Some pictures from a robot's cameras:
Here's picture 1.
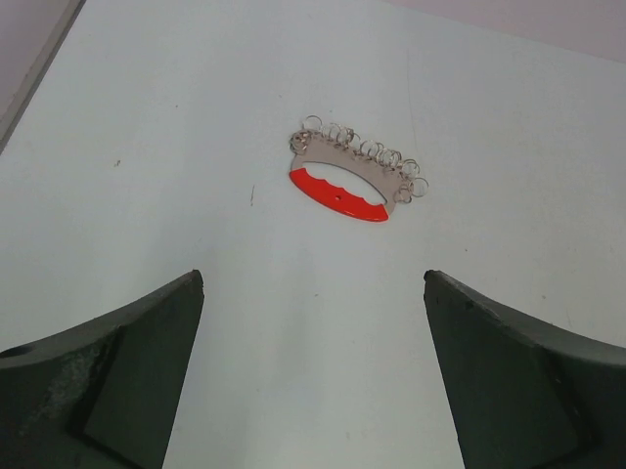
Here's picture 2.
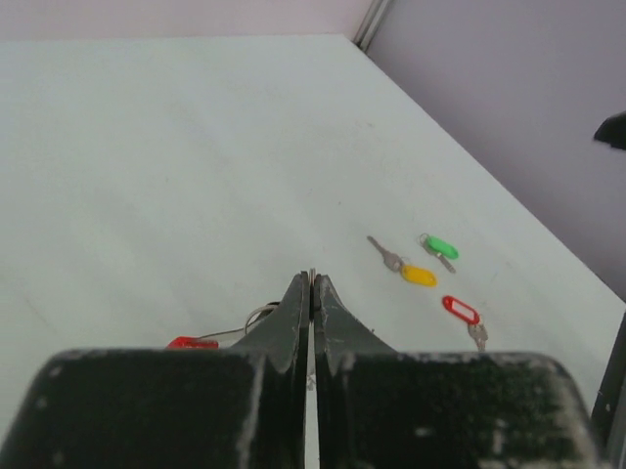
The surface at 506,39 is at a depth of 0.649 metres.
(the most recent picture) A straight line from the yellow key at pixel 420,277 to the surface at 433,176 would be 0.213 metres long.
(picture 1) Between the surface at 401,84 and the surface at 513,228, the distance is 0.238 metres.
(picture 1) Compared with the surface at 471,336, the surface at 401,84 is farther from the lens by 0.410 metres.
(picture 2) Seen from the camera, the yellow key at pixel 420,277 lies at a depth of 0.445 metres.
